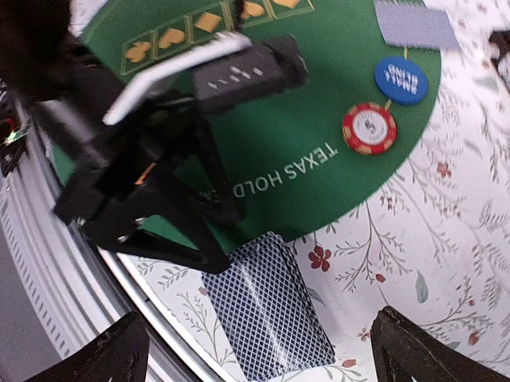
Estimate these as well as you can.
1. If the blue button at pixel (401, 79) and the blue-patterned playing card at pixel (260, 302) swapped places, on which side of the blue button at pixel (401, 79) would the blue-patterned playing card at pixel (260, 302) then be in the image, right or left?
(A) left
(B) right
B
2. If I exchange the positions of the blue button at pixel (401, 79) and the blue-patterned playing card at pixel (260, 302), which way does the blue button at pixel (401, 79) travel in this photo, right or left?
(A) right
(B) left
B
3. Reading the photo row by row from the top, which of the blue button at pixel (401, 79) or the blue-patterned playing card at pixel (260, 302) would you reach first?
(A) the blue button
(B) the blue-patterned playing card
A
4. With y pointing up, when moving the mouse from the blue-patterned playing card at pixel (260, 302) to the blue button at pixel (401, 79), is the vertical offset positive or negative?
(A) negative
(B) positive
B
